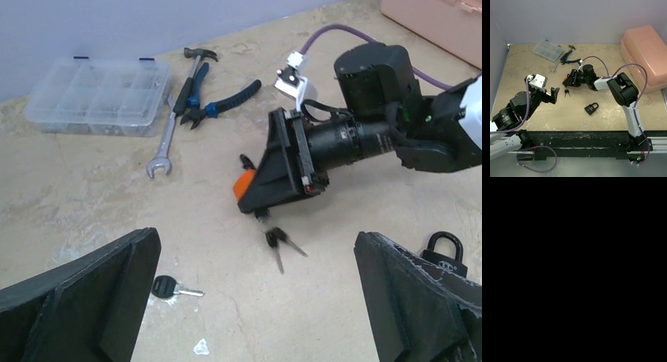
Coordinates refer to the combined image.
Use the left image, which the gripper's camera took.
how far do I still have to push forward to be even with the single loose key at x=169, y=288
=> ~10.4 cm
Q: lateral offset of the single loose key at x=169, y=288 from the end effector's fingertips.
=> 11.9 cm left
